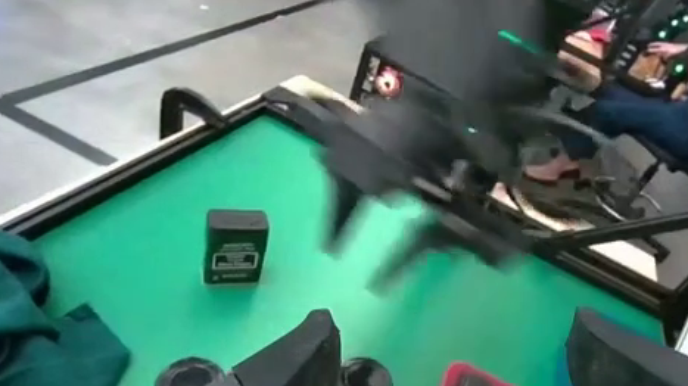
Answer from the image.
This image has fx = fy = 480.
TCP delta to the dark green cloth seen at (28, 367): 30 centimetres to the left, 15 centimetres down, 21 centimetres forward
